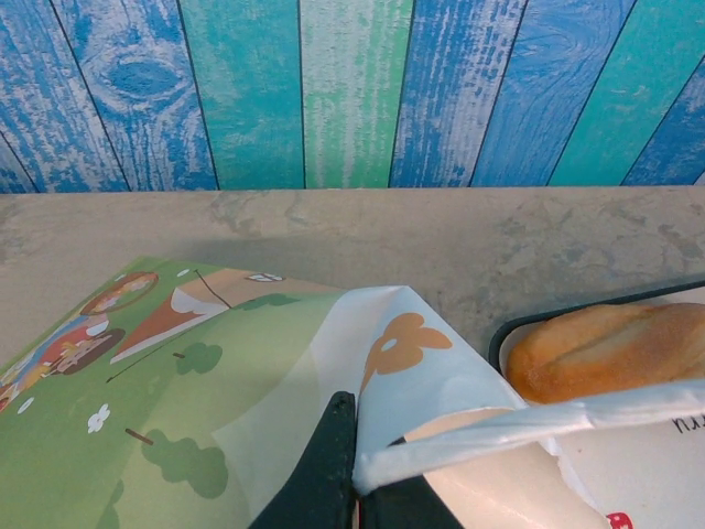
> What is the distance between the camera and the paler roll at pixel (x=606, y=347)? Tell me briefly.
The paler roll at pixel (x=606, y=347) appears at a camera distance of 298 millimetres.
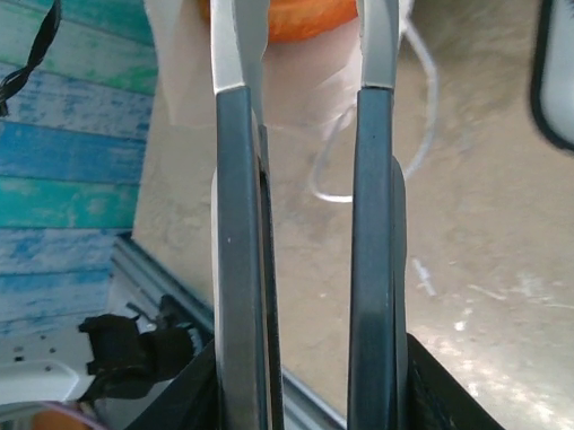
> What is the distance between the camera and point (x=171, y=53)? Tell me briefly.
Point (x=171, y=53) appears at a camera distance of 282 millimetres.
